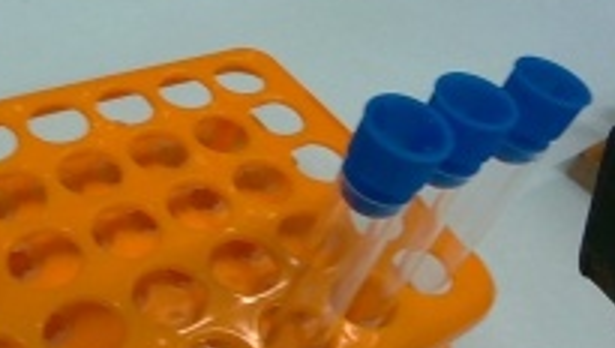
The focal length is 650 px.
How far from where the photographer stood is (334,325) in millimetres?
156

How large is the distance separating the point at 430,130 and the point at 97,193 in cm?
10.3

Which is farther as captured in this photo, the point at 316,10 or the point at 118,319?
the point at 316,10

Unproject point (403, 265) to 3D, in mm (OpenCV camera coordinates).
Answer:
(21, 21, 155)

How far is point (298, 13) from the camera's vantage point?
0.36m

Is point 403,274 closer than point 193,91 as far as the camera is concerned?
Yes

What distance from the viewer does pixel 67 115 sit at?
21.5 cm

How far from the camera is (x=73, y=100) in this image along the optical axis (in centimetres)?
19.3

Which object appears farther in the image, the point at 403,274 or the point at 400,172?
the point at 403,274

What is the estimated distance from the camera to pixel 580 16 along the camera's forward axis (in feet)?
1.51

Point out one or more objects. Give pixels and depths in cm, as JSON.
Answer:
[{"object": "orange plastic rack", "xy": [172, 289], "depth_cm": 16.5}]

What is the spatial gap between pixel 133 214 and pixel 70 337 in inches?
1.50

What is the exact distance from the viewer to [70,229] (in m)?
0.16

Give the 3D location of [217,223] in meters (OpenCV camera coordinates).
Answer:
(-0.026, 0.014, 0.183)

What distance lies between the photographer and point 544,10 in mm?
453

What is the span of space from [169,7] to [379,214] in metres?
0.25

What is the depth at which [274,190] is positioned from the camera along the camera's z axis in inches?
7.76

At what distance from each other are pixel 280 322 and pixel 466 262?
0.206 ft
